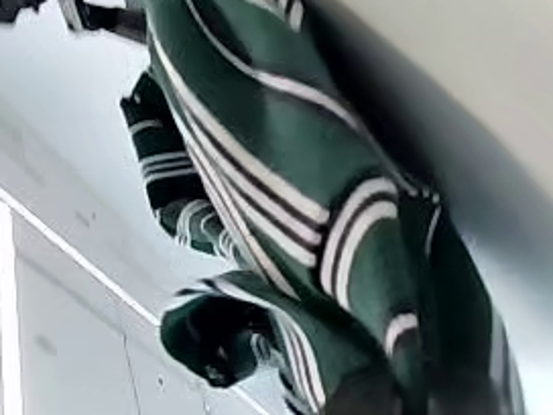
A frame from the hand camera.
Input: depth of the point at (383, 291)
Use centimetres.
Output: The point at (383, 291) sits about 8.9 centimetres away.
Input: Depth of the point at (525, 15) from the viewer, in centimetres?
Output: 8.9 centimetres or so.
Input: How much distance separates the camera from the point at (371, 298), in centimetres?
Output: I'd estimate 9.0 centimetres.
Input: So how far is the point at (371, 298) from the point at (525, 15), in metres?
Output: Close to 0.046 metres.
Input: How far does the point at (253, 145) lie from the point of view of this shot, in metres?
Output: Approximately 0.122 metres.
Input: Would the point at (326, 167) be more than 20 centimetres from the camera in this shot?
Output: No.
